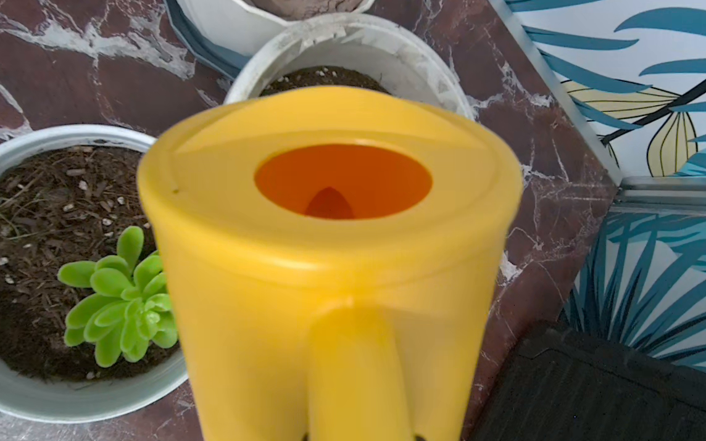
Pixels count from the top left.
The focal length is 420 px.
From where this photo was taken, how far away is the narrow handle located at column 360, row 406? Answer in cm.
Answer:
Depth: 6.2 centimeters.
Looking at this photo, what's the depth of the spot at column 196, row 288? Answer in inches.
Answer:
Estimated at 3.3 inches.
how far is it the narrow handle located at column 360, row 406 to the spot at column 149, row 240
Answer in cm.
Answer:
19.9 centimeters or so.
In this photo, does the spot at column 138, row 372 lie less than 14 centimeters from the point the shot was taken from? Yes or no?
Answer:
No
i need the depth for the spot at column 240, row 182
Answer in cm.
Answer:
Around 9.1 centimeters.
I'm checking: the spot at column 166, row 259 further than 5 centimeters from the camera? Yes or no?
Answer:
Yes
